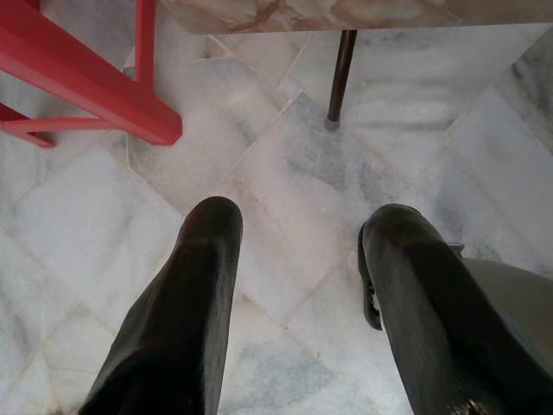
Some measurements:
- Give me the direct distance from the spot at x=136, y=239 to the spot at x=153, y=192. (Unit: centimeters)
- ~10.1 cm
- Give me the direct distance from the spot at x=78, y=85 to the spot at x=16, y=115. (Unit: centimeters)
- ~34.0 cm
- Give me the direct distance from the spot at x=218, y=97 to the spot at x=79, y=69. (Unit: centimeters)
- ~27.8 cm
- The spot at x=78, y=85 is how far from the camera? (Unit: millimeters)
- Depth: 448 mm.
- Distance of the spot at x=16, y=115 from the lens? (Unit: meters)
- Roughly 0.675 m.
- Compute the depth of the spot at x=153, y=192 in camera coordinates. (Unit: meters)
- I'd estimate 0.691 m.
